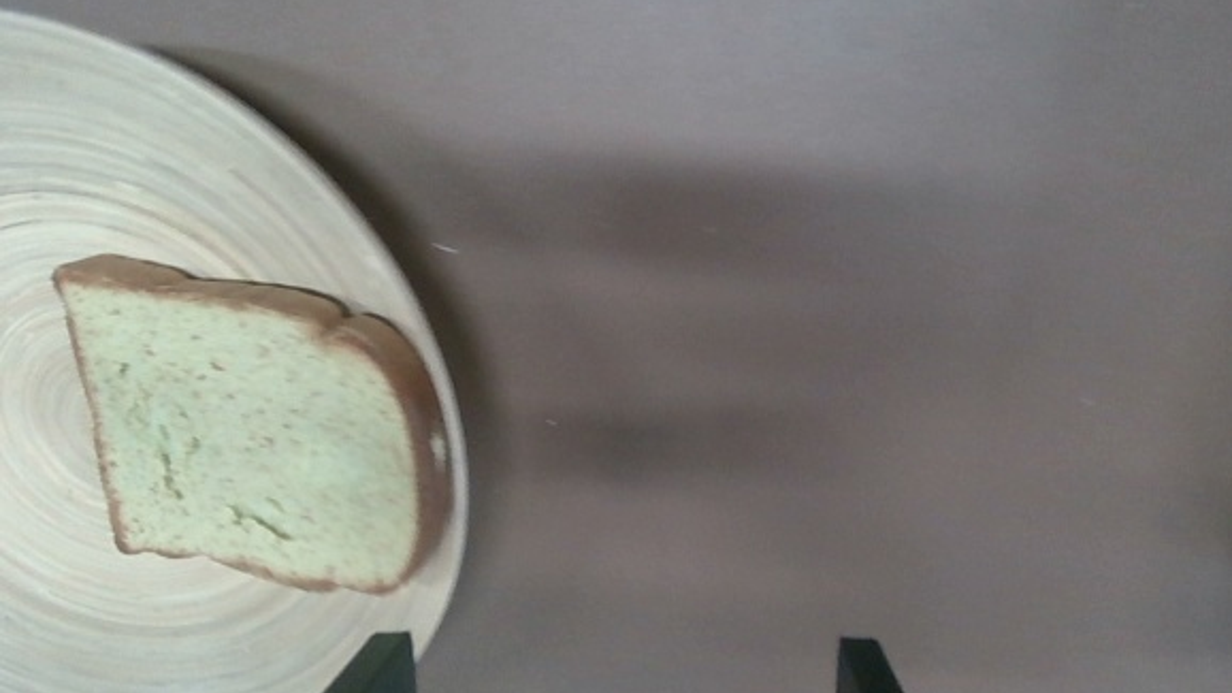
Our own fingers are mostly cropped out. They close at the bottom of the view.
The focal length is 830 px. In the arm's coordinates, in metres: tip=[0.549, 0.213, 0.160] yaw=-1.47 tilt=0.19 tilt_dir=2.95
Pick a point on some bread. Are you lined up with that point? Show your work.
Bread: at (271, 446)
Spot straight below the gripper: (678, 395)
Gap right in the image ≈ -0.144 m
Gap up in the image ≈ -0.007 m
Image right, in the arm's axes = (cos(yaw), sin(yaw)) = (cos(-1.47), sin(-1.47)) = (0.101, -0.995)
Image up, in the arm's axes = (-sin(yaw), cos(yaw)) = (0.995, 0.101)
Move = gap right · image right + gap up · image up = -0.144 · (0.101, -0.995) + (-0.007) · (0.995, 0.101) = (-0.022, 0.143) m
Goal = tip + move = (0.549, 0.213) + (-0.022, 0.143) = (0.527, 0.356) m
Length of the move = √((-0.022)² + 0.143²) = 0.145 m
Lined up (within 0.02 m)? 0.145 ≥ 0.02, so no
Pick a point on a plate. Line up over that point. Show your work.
Plate: at (139, 659)
Spot straight below the gripper: (678, 395)
Gap right in the image ≈ -0.234 m
Gap up in the image ≈ -0.117 m
Image right, in the arm's axes = (cos(yaw), sin(yaw)) = (cos(-1.47), sin(-1.47)) = (0.101, -0.995)
Image up, in the arm's axes = (-sin(yaw), cos(yaw)) = (0.995, 0.101)
Move = gap right · image right + gap up · image up = -0.234 · (0.101, -0.995) + (-0.117) · (0.995, 0.101) = (-0.140, 0.221) m
Goal = tip + move = (0.549, 0.213) + (-0.140, 0.221) = (0.409, 0.434) m
Length of the move = √((-0.140)² + 0.221²) = 0.262 m
Lined up before the move (within 0.02 m)? 0.262 ≥ 0.02, so no
